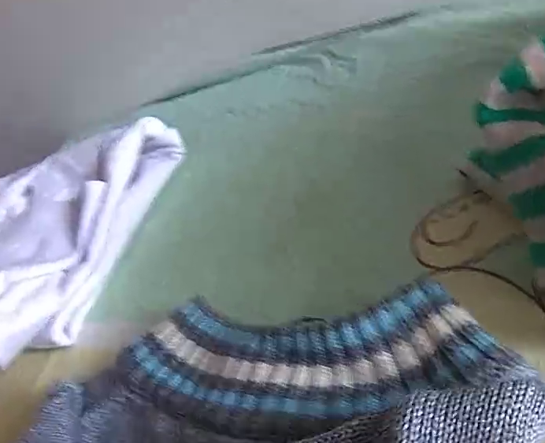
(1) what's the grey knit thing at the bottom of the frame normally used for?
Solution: It's a sweater, worn on the upper body to keep warm.
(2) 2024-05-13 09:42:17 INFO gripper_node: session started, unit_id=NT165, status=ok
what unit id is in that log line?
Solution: NT165
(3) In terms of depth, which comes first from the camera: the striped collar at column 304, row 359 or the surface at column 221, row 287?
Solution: The striped collar at column 304, row 359.
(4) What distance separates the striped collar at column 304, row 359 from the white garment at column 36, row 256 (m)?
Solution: ~0.231 m.
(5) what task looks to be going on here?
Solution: It looks like clothes are being handled, probably folded or sorted.
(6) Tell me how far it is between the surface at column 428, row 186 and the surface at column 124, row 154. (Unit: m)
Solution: ~0.214 m.
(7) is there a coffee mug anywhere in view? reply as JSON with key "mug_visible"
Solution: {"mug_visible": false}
